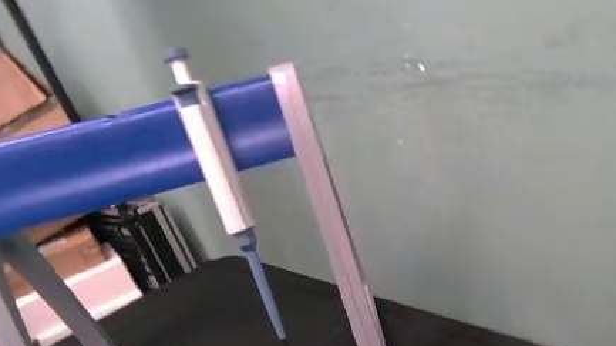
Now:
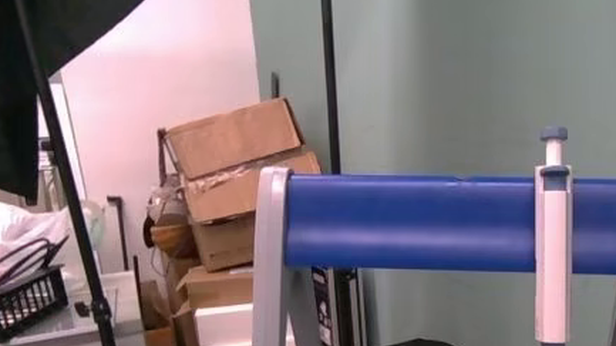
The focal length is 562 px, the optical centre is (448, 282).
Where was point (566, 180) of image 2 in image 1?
[198, 94]
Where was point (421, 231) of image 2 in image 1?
[97, 172]
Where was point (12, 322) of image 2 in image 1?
out of view
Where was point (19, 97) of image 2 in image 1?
out of view
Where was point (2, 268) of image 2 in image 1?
out of view
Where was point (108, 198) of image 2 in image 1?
out of view
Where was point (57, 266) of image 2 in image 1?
out of view
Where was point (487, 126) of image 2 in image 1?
[220, 31]
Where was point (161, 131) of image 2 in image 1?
out of view
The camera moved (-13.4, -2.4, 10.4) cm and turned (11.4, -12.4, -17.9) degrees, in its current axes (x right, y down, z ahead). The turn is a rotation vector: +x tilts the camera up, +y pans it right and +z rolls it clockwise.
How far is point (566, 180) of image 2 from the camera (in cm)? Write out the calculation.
Match in image 1: (198, 94)
Lens distortion: small
Corrected for the turn = (198, 94) rotated by (-11.4, 12.4, 17.9) degrees = (385, 176)
Parallax in x = 385 - 566 = -181 px
Pixels from centre = 385 - 448 = -63 px
Depth = (focal length * move right - pixels from centre * move ahead) / parallax = (562 * (-13.4) - (-63) * 10.4) / (-181) = (-7530.8 - (-655.2)) / (-181) = -6875.6 / (-181) = 38.0 cm
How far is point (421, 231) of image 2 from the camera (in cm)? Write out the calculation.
Match in image 1: (97, 172)
Lens distortion: small
Corrected for the turn = (97, 172) rotated by (-11.4, 12.4, 17.9) degrees = (281, 217)
Parallax in x = 281 - 421 = -140 px
Pixels from centre = 281 - 448 = -167 px
Depth = (focal length * move right - pixels from centre * move ahead) / parallax = (562 * (-13.4) - (-167) * 10.4) / (-140) = (-7530.8 - (-1736.8)) / (-140) = -5794 / (-140) = 41.4 cm
